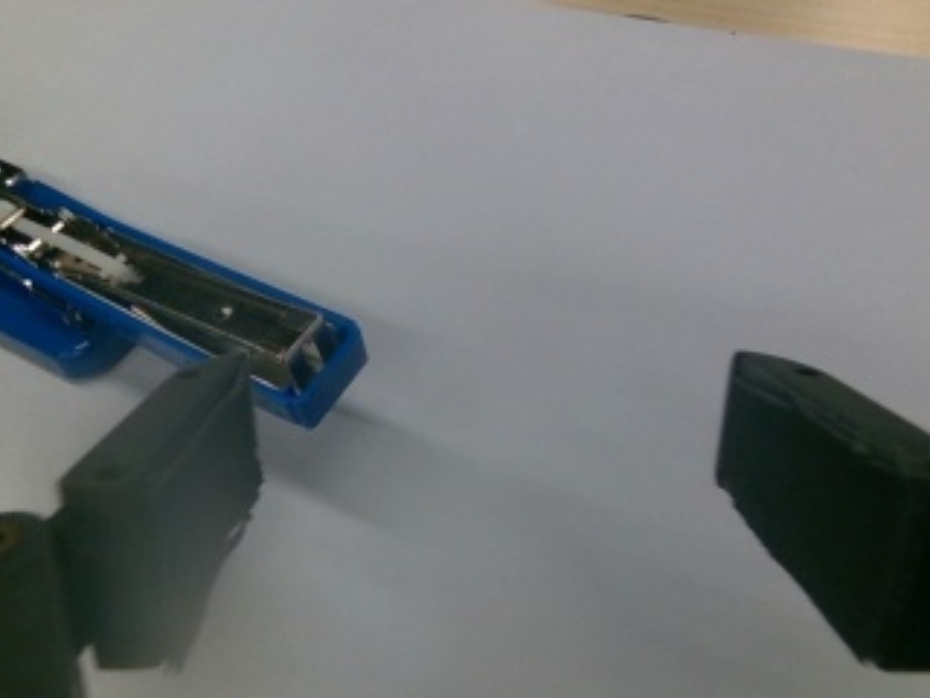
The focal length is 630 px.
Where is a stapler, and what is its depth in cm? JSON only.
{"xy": [91, 298], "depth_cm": 16.0}
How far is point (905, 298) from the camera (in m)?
0.168
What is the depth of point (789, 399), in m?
0.080
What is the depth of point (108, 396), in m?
0.179
